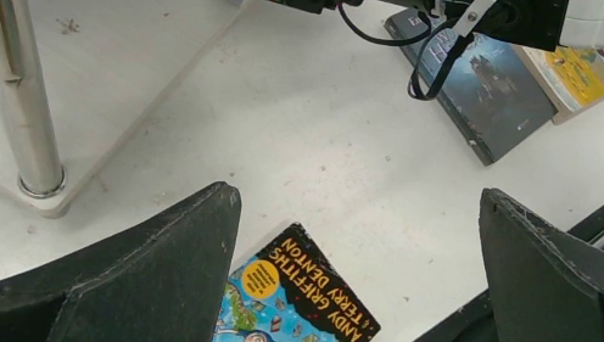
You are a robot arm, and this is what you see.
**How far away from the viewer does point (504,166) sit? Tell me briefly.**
Maybe 629 mm.

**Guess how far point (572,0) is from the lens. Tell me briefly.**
280 mm from the camera.

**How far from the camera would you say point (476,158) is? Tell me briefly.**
618 mm from the camera.

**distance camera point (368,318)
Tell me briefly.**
Approximately 495 mm.

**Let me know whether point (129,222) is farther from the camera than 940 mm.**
no

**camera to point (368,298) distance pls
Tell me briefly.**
Roughly 520 mm.

